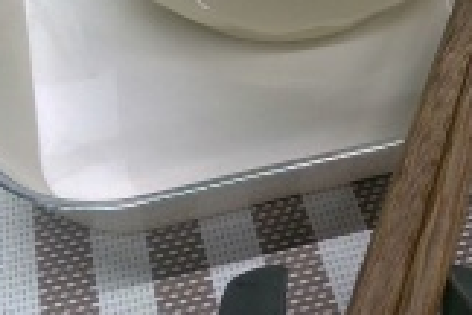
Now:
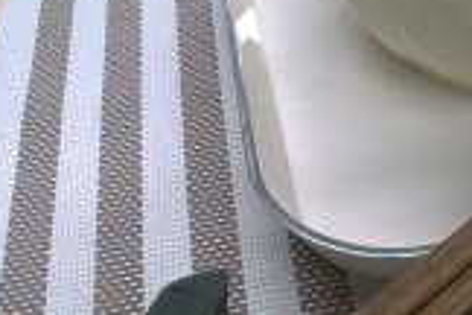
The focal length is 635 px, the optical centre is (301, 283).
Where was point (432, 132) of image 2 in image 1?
[189, 80]
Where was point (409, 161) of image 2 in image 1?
[162, 111]
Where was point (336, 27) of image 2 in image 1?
out of view
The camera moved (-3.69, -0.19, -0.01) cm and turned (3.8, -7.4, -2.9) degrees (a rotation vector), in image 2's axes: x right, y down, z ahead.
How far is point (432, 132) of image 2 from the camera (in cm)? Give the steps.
Same point in image 1: (189, 80)
Lens distortion: small
Corrected for the turn = (189, 80) rotated by (-3.8, 7.4, 2.9) degrees = (282, 125)
Disparity in x = 282 − 432 = -150 px
Pixels from centre = 282 − 301 = -19 px
Depth = (focal length × move right − pixels from centre × move ahead) ÷ disparity = (635 × (-3.69) − (-19) × (-0.01)) ÷ (-150) = (-2343.15 − 0.19) ÷ (-150) = -2343.34 ÷ (-150) = 15.6 cm
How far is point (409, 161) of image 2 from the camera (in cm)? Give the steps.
Same point in image 1: (162, 111)
Lens distortion: small
Corrected for the turn = (162, 111) rotated by (-3.8, 7.4, 2.9) degrees = (255, 154)
Disparity in x = 255 − 409 = -154 px
Pixels from centre = 255 − 301 = -46 px
Depth = (focal length × move right − pixels from centre × move ahead) ÷ disparity = (635 × (-3.69) − (-46) × (-0.01)) ÷ (-154) = (-2343.15 − 0.46) ÷ (-154) = -2343.61 ÷ (-154) = 15.2 cm
